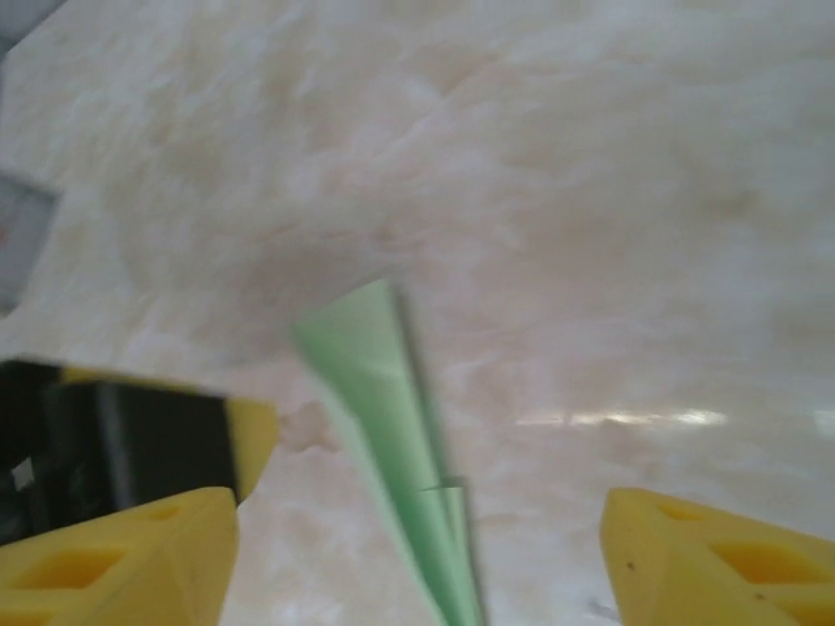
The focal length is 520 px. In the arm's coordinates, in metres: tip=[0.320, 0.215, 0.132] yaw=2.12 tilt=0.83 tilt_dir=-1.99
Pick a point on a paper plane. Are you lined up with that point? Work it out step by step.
Paper plane: at (392, 431)
Spot straight below the gripper: (586, 467)
Offset right in the image ≈ -0.087 m
Offset up in the image ≈ 0.013 m
Image right, in the arm's axes = (cos(yaw), sin(yaw)) = (cos(2.12), sin(2.12)) = (-0.522, 0.853)
Image up, in the arm's axes = (-sin(yaw), cos(yaw)) = (-0.853, -0.522)
Move = offset right * image right + offset up * image up = -0.087 * (-0.522, 0.853) + 0.013 * (-0.853, -0.522) = (0.034, -0.081) m
Target = tip + move = (0.320, 0.215) + (0.034, -0.081) = (0.354, 0.134) m
Distance to move = sqrt(0.034^2 + (-0.081)^2) = 0.088 m
Lined up (within 0.02 m)? 0.088 >= 0.02, so no
